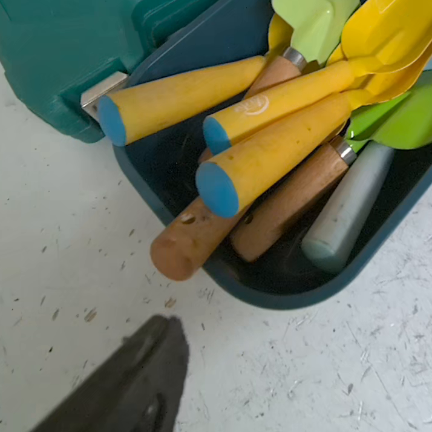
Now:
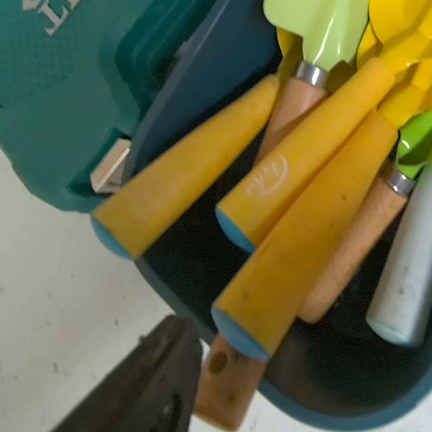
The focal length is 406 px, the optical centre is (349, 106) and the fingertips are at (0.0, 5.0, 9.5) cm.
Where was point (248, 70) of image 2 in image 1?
[237, 54]
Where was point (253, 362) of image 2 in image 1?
[219, 221]
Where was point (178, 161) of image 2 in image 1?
[181, 82]
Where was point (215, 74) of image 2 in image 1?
[213, 45]
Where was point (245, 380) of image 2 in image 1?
[207, 238]
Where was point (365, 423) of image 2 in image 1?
[288, 301]
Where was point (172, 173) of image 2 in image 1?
[174, 88]
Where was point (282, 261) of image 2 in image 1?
[260, 147]
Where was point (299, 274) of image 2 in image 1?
[271, 159]
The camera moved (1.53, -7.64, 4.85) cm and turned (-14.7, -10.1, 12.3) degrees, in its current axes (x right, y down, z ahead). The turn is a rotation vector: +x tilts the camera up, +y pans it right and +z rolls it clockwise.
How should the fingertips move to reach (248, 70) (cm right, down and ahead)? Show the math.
Same point in image 1: (237, 54)
Lens distortion: small
Without the rotation = (237, 54) rotated by (14.7, 10.1, -12.3) degrees = (287, -35)
Shift in y = -35 - 70 = -105 px
Pixels from centre = -35 - 106 = -141 px
Depth = (focal length × move down - pixels from centre × move ahead) / shift = (406 × (-7.64) - (-141) × 4.85) / (-105) = (-3101.84 - (-683.85)) / (-105) = -2417.99 / (-105) = 23.0 cm
Right of the camera = (x - centre x) × depth / focal length = (248 - 349) × 23.0 / 406 = -5.7 cm
Down from the camera = (y - centre y) × depth / focal length = (70 - 106) × 23.0 / 406 = -2.0 cm
From the fingertips = (right, down, depth) - fingertips = (-5.7, -2.0, 23.0) - (0.0, 5.0, 9.5) = (-5.7, -7.0, 13.5) cm
Between the fingers? no
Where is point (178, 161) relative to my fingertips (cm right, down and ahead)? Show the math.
Same point in image 1: (181, 82)
Lens distortion: small
Without the rotation = (181, 82) rotated by (14.7, 10.1, -12.3) degrees = (243, 8)
Shift in y = 8 - 161 = -153 px
Pixels from centre = 8 - 106 = -98 px
Depth = (focal length × move down - pixels from centre × move ahead) / shift = (406 × (-7.64) - (-98) × 4.85) / (-153) = (-3101.84 - (-475.3)) / (-153) = -2626.54 / (-153) = 17.2 cm
Right of the camera = (x - centre x) × depth / focal length = (178 - 349) × 17.2 / 406 = -7.2 cm
Down from the camera = (y - centre y) × depth / focal length = (161 - 106) × 17.2 / 406 = 2.3 cm
From the fingertips = (right, down, depth) - fingertips = (-7.2, 2.3, 17.2) - (0.0, 5.0, 9.5) = (-7.2, -2.7, 7.7) cm
Between the fingers? no
